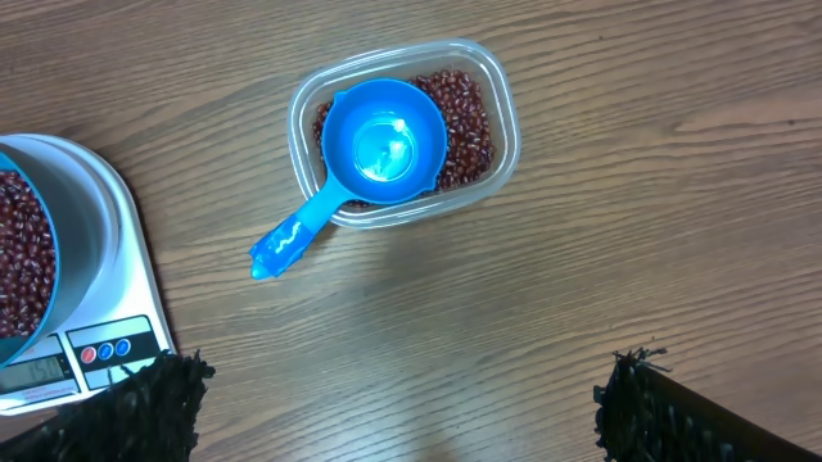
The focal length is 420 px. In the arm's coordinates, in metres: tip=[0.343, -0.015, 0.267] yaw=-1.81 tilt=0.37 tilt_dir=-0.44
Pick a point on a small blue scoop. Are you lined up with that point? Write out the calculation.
Small blue scoop: pixel (383, 130)
Where the gripper would land: (384, 248)
Gap right in the picture ≈ -0.003 m
Gap up in the picture ≈ 0.095 m
Picture right, in the arm's axes = (cos(yaw), sin(yaw)) = (cos(-1.81), sin(-1.81)) = (-0.237, -0.972)
Picture up, in the arm's axes = (-sin(yaw), cos(yaw)) = (0.972, -0.237)
Move = gap right × picture right + gap up × picture up = -0.003 × (-0.237, -0.972) + 0.095 × (0.972, -0.237) = (0.093, -0.020) m
New position = tip + move = (0.343, -0.015) + (0.093, -0.020) = (0.436, -0.035) m
Distance to move = √(0.093² + (-0.020)²) = 0.095 m
Lined up (within 0.02 m)? 0.095 ≥ 0.02, so no
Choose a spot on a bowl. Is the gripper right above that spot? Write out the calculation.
Bowl: pixel (406, 62)
Where the gripper would land: (384, 248)
Gap right in the picture ≈ 0.013 m
Gap up in the picture ≈ 0.141 m
Picture right, in the arm's axes = (cos(yaw), sin(yaw)) = (cos(-1.81), sin(-1.81)) = (-0.237, -0.972)
Picture up, in the arm's axes = (-sin(yaw), cos(yaw)) = (0.972, -0.237)
Move = gap right × picture right + gap up × picture up = 0.013 × (-0.237, -0.972) + 0.141 × (0.972, -0.237) = (0.134, -0.046) m
New position = tip + move = (0.343, -0.015) + (0.134, -0.046) = (0.477, -0.061) m
Distance to move = √(0.134² + (-0.046)²) = 0.142 m
Lined up (within 0.02 m)? 0.142 ≥ 0.02, so no
